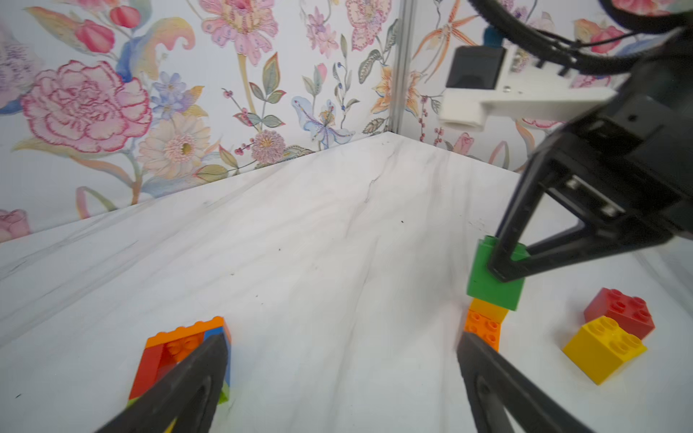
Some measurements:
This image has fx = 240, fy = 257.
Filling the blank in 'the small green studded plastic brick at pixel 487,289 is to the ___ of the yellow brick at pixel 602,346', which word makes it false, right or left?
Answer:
Right
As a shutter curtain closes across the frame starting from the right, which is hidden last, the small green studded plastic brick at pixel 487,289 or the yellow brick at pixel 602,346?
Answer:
The small green studded plastic brick
